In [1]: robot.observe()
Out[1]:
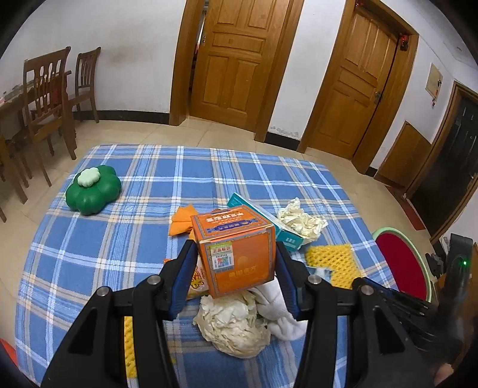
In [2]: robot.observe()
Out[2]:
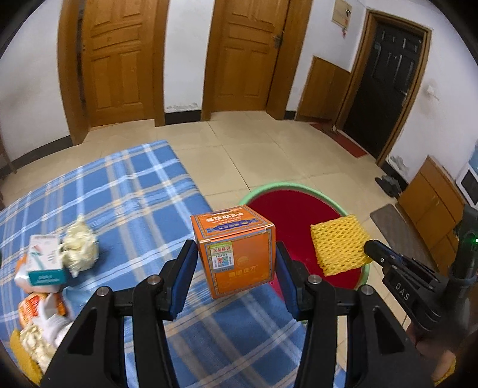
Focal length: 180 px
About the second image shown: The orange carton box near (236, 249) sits 10 cm from the camera.
